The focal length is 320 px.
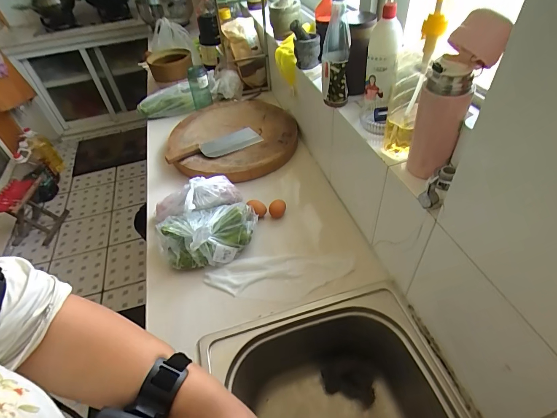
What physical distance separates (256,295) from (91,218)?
81.82 inches

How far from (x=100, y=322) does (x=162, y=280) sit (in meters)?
0.394

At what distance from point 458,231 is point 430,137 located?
15.4cm

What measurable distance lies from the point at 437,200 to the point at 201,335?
0.484 metres

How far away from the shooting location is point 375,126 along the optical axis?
26.22 inches

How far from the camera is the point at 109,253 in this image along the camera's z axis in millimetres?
1934

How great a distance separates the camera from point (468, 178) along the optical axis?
0.439 metres

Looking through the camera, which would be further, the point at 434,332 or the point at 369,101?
the point at 369,101

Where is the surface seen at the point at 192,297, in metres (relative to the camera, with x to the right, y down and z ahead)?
(-0.184, 0.190, 0.684)

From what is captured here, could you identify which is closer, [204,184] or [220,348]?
[220,348]

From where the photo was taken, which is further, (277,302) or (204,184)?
(204,184)

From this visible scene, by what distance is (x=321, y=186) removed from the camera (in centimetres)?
108.6

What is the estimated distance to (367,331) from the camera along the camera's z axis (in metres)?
0.649

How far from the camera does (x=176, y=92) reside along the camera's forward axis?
135.1 cm

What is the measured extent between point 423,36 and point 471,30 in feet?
0.329

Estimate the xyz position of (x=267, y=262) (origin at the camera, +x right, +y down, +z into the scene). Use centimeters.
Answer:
(-2.4, 12.1, 72.3)

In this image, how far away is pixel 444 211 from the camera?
0.482 meters

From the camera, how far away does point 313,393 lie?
707mm

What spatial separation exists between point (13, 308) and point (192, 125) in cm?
96.6

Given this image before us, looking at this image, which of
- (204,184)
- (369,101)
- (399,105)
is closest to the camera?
(399,105)

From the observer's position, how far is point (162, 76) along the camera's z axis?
1.503 m

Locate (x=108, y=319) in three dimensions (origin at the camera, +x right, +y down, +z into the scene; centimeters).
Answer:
(-18.5, 12.0, 34.7)

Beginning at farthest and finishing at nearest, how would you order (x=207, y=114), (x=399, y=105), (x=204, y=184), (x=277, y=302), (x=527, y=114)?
1. (x=207, y=114)
2. (x=204, y=184)
3. (x=277, y=302)
4. (x=399, y=105)
5. (x=527, y=114)
